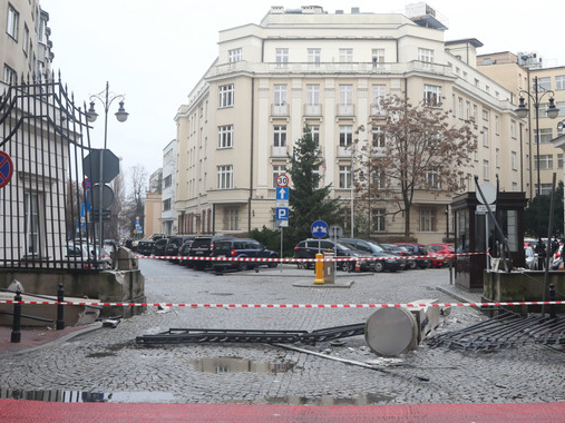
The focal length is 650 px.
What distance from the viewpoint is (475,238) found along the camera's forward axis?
18.9 meters

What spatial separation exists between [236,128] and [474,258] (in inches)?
1445

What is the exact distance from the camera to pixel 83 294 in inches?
538

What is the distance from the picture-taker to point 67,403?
696 centimetres

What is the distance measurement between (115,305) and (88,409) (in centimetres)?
711

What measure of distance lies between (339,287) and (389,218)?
29.8 metres

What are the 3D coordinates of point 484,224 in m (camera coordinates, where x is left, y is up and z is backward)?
(-5.83, -0.37, -18.44)

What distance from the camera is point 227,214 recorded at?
5464cm

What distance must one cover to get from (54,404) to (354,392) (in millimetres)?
3178

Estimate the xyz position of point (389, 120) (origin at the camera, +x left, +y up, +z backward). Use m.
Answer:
(-7.81, 6.62, -46.63)

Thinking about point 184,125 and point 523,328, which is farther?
point 184,125

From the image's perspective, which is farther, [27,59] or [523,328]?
[27,59]

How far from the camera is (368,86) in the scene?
5265 cm

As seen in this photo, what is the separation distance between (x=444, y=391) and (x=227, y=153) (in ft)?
156

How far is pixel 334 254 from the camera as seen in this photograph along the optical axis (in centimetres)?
3017

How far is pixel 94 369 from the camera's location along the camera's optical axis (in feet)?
28.9

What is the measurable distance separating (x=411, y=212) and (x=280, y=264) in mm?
21270

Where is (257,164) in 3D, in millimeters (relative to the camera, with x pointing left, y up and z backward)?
(1959, 3873, -52921)

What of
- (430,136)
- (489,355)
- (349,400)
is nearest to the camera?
(349,400)

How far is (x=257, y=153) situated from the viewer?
53.0 m

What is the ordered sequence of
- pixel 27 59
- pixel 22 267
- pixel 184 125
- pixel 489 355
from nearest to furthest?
pixel 489 355 < pixel 22 267 < pixel 27 59 < pixel 184 125

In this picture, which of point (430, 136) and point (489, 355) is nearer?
point (489, 355)

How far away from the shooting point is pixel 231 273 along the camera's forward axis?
3038 centimetres
